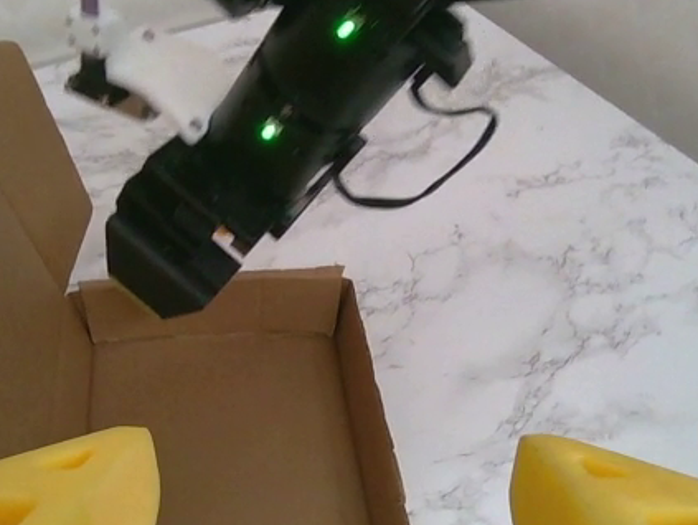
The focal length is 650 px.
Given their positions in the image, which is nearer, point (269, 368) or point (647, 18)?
point (269, 368)

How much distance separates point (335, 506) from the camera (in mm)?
356

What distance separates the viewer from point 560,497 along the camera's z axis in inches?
3.08

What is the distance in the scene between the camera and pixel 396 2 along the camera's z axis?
0.666 feet

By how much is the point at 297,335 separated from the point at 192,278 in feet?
0.46

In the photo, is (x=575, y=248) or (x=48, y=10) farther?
(x=48, y=10)

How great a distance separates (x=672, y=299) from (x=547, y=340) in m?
0.12

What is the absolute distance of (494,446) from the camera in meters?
0.39

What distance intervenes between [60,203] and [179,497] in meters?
0.17

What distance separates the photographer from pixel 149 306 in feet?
1.04

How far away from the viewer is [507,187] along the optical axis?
555mm

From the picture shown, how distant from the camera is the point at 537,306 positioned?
473 millimetres

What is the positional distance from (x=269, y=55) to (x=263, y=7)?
0.81 inches

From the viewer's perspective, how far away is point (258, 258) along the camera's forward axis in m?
0.47

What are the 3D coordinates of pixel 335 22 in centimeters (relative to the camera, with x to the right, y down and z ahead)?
(-0.5, -8.4, 22.5)

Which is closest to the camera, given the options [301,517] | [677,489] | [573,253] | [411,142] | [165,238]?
[677,489]

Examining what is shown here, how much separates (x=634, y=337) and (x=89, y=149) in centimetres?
44.0

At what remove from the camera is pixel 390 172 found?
0.55m

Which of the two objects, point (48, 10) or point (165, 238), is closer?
point (165, 238)

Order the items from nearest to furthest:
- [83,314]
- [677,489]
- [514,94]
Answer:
[677,489] → [83,314] → [514,94]

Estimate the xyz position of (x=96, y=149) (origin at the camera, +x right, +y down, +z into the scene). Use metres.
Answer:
(-0.204, -0.091, 0.515)

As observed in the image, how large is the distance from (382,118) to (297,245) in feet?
0.59

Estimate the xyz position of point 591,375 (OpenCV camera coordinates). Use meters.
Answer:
(0.163, 0.076, 0.439)
